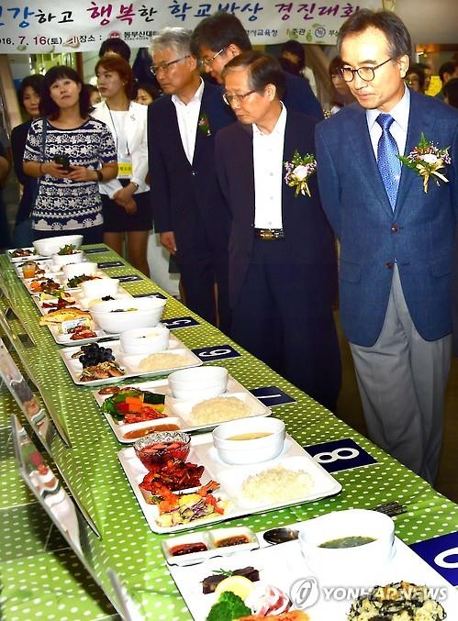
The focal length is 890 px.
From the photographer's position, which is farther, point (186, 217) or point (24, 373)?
point (186, 217)

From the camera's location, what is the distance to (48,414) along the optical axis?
1874 millimetres

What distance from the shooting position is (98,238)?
4844 millimetres

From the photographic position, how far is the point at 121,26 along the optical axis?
234 inches

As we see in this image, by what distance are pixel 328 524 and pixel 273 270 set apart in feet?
7.14

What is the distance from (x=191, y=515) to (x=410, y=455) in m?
1.55

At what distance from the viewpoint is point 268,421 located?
159 centimetres

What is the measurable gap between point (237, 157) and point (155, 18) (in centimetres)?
300

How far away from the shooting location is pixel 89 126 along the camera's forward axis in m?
4.63

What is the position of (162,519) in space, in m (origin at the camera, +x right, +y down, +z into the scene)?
(-0.10, 0.32, 1.34)

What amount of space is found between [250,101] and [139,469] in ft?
6.11

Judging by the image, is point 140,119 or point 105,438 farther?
point 140,119

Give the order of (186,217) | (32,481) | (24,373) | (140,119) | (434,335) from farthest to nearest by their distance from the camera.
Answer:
(140,119), (186,217), (434,335), (24,373), (32,481)

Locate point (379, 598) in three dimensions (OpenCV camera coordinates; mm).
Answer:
(178, 341, 1046)

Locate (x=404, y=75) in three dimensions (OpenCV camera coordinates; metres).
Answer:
(0.48, -0.64, 2.42)

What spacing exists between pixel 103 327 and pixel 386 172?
92 centimetres

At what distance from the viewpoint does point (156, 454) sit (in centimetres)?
153

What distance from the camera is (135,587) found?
1.20 meters

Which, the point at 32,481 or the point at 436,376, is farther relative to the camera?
the point at 436,376

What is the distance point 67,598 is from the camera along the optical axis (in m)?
1.20

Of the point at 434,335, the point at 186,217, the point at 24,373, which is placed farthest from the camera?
the point at 186,217

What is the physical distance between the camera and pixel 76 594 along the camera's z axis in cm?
121

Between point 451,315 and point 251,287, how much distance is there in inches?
37.1
